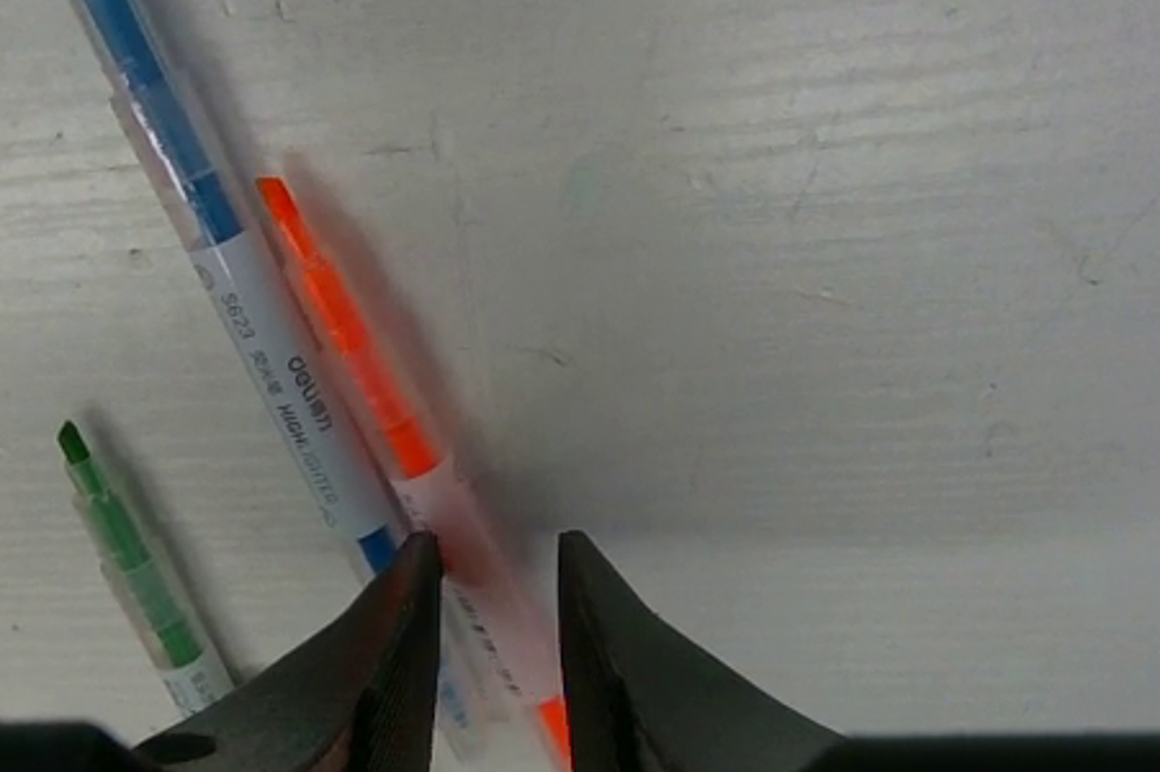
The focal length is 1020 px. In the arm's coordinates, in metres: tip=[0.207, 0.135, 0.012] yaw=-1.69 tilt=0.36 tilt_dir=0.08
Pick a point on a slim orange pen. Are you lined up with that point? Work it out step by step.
Slim orange pen: at (348, 333)
Going straight down, the gripper lands at: (504, 501)
Gap right in the picture ≈ -0.022 m
Gap up in the picture ≈ 0.030 m
Picture right, in the arm's axes = (cos(yaw), sin(yaw)) = (cos(-1.69), sin(-1.69)) = (-0.119, -0.993)
Picture up, in the arm's axes = (-sin(yaw), cos(yaw)) = (0.993, -0.119)
Move = gap right × picture right + gap up × picture up = -0.022 × (-0.119, -0.993) + 0.030 × (0.993, -0.119) = (0.032, 0.018) m
Target = tip + move = (0.207, 0.135) + (0.032, 0.018) = (0.239, 0.153) m
Length of the move = √(0.032² + 0.018²) = 0.037 m
Lined up (within 0.02 m)? 0.037 ≥ 0.02, so no
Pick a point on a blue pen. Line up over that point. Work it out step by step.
Blue pen: at (194, 204)
Going straight down, the gripper lands at: (504, 501)
Gap right in the picture ≈ -0.039 m
Gap up in the picture ≈ 0.049 m
Picture right, in the arm's axes = (cos(yaw), sin(yaw)) = (cos(-1.69), sin(-1.69)) = (-0.119, -0.993)
Picture up, in the arm's axes = (-sin(yaw), cos(yaw)) = (0.993, -0.119)
Move = gap right × picture right + gap up × picture up = -0.039 × (-0.119, -0.993) + 0.049 × (0.993, -0.119) = (0.053, 0.033) m
Target = tip + move = (0.207, 0.135) + (0.053, 0.033) = (0.260, 0.168) m
Length of the move = √(0.053² + 0.033²) = 0.062 m
Lined up to begin with (within 0.02 m)? 0.062 ≥ 0.02, so no
